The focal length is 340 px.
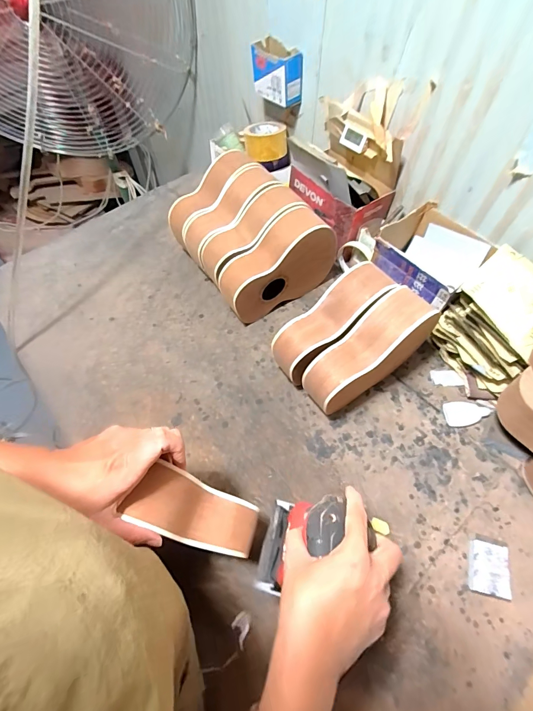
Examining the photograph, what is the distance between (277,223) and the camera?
617mm

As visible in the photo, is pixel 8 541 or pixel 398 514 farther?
pixel 398 514

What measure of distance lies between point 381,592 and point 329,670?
0.072 m

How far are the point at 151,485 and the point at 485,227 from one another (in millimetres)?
690

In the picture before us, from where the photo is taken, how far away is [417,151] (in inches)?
24.93

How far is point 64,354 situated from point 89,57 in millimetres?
846

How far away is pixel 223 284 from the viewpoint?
609 mm

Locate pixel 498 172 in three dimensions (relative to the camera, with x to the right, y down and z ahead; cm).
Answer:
(37.5, -29.6, 54.8)

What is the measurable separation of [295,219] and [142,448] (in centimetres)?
46.7

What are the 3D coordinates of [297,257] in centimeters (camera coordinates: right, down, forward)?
(5.7, -17.8, 61.7)

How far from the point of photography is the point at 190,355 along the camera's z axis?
0.673 metres

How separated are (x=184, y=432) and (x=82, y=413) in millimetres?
199

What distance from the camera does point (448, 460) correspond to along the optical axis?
0.561m

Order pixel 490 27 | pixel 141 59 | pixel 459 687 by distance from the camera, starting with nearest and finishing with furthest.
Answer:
pixel 459 687
pixel 490 27
pixel 141 59

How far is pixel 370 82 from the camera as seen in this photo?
62.1cm

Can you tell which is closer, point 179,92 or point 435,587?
point 435,587

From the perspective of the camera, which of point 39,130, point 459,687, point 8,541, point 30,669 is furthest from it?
point 39,130

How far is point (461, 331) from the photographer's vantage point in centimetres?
60.5

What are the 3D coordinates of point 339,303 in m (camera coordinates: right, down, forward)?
(0.117, -0.083, 0.543)

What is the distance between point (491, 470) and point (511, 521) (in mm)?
76

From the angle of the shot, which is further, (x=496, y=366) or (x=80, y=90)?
(x=80, y=90)

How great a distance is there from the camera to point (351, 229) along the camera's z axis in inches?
28.32

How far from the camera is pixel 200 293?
0.749 meters
